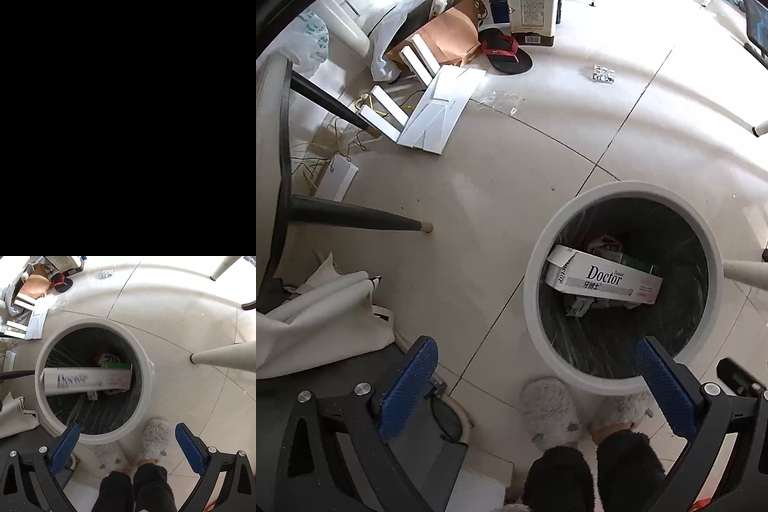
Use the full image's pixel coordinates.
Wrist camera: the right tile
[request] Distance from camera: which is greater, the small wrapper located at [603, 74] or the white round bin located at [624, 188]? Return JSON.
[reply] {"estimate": "small wrapper"}
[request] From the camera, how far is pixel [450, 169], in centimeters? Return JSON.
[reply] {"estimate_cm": 50.8}
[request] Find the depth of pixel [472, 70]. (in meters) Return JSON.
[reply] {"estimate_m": 0.482}
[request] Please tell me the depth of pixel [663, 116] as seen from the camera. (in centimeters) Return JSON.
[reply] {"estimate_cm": 45.1}
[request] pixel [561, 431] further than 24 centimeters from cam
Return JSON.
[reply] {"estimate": true}
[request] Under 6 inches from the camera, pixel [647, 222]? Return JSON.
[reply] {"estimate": false}
